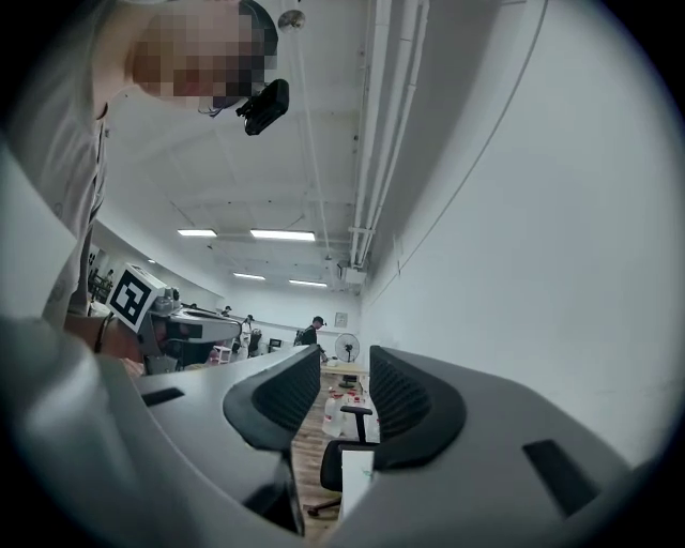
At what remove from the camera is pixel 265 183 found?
2.69 metres

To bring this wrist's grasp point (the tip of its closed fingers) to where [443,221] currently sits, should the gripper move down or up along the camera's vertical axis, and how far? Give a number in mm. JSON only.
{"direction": "up", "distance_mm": 413}

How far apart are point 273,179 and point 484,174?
307.2cm

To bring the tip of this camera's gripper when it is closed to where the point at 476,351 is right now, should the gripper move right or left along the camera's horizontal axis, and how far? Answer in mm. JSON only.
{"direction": "right", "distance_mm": 649}

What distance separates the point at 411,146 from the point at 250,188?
292.0 centimetres

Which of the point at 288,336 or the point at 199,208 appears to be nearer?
the point at 199,208

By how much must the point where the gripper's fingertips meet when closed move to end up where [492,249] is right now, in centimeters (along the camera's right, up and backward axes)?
(68.7, 15.0, -48.0)

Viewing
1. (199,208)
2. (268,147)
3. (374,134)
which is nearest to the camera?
(374,134)

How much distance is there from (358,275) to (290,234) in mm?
2037

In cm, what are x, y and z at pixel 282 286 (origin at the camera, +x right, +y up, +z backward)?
(-232.9, -57.0, -587.4)

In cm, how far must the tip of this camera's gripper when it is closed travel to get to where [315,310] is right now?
581.0

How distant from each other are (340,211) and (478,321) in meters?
2.93

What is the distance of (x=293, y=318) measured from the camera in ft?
18.22

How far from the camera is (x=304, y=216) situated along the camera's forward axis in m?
3.29

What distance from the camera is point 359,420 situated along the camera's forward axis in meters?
1.00

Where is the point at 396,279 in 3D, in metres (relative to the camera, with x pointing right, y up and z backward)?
(0.697, -0.116, -2.096)

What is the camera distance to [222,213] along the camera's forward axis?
10.938 ft

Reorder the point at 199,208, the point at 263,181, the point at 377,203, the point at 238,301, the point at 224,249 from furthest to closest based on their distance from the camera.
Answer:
the point at 238,301 → the point at 224,249 → the point at 199,208 → the point at 263,181 → the point at 377,203

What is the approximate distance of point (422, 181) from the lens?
138.1 centimetres

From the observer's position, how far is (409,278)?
166.2 centimetres

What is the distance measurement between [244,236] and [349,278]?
122.55 inches

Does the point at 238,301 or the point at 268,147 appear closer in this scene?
the point at 268,147

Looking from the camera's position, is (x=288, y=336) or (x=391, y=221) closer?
(x=391, y=221)

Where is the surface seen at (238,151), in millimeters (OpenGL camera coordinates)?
(-1786, 2024, -2088)

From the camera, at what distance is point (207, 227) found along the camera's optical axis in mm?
3801

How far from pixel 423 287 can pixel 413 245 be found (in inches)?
18.83

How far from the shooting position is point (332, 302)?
5.76 m
